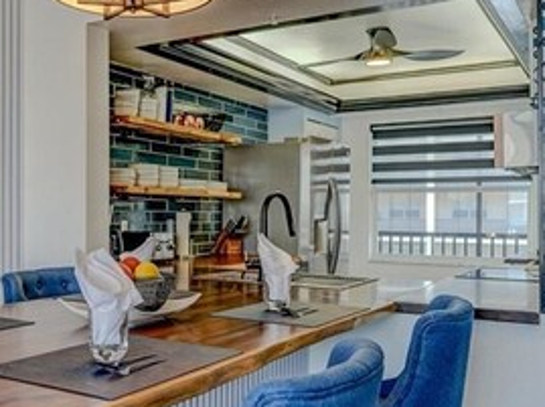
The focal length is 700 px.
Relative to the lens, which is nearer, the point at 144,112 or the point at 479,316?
the point at 479,316

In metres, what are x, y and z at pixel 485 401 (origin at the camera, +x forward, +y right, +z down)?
(2.66, 0.73, 0.71)

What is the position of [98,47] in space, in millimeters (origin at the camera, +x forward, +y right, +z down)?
(3491, -883, -788)

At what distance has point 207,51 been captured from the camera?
4.42m

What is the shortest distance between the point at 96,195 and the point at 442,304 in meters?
2.02

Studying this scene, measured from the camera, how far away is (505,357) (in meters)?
2.63

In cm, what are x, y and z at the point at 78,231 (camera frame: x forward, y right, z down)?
(342, -98, 14)

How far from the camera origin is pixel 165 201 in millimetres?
4896

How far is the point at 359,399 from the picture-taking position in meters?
1.13

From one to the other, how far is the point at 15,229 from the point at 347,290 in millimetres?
1780

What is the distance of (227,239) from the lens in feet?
16.8

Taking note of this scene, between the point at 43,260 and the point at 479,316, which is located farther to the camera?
the point at 43,260

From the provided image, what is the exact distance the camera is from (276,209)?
5.39 m

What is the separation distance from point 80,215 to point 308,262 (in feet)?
8.45

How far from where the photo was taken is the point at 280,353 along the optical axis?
5.53 ft

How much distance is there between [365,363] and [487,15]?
11.3 feet

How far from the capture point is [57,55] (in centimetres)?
348

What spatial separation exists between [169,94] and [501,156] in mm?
1886

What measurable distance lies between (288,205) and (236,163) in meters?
0.54

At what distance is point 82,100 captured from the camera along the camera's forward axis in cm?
340
